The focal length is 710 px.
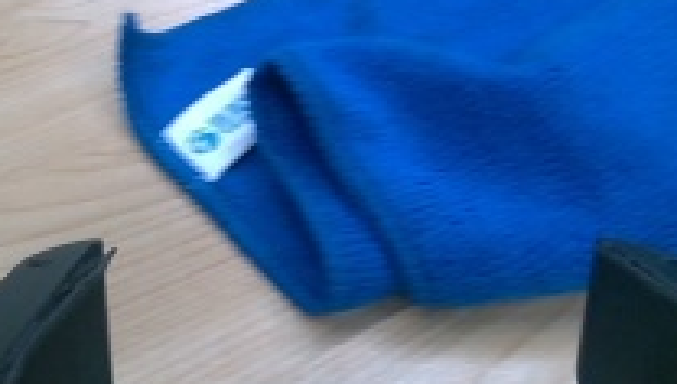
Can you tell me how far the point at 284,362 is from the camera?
147 millimetres

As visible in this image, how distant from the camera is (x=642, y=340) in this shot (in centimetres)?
9.1

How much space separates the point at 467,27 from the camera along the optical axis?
0.750ft

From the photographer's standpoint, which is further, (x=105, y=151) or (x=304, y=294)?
(x=105, y=151)

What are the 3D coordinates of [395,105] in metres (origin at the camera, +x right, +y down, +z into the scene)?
(0.013, -0.021, 0.177)

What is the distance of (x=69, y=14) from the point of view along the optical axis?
21.4 cm

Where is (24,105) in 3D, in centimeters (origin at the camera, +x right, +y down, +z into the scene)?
(-8.5, -2.3, 18.6)

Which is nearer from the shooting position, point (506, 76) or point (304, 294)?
point (304, 294)

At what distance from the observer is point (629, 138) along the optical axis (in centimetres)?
18.5

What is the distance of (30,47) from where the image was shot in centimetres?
20.1

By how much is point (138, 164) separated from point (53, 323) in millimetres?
108

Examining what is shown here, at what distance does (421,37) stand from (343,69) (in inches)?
2.04

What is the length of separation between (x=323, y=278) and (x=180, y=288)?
32 mm

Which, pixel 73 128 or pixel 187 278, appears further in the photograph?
pixel 73 128

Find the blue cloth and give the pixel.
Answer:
[620,99]

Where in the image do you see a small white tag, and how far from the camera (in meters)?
[213, 135], 0.182 meters

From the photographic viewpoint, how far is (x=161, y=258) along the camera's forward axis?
0.160m

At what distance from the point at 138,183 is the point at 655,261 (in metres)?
0.120

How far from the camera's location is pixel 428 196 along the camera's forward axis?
0.166 meters
